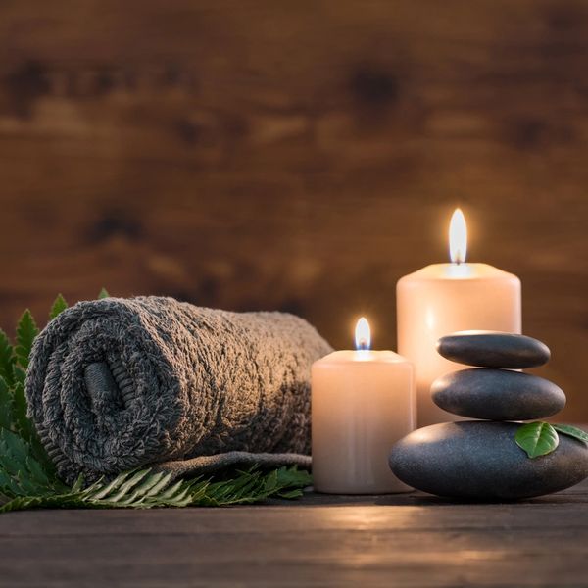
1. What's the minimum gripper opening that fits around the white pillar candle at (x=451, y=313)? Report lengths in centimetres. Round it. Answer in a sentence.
Edge to edge, the white pillar candle at (x=451, y=313) spans 8 centimeters.
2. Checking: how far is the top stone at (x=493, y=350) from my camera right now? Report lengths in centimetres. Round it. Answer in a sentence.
The camera sees the top stone at (x=493, y=350) at a depth of 82 centimeters.
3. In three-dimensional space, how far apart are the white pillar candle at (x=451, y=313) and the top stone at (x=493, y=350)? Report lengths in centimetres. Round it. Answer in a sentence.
The distance from the white pillar candle at (x=451, y=313) to the top stone at (x=493, y=350) is 9 centimeters.
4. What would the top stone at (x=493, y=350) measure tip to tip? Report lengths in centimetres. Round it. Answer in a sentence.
Taking its longest dimension, the top stone at (x=493, y=350) measures about 7 centimeters.
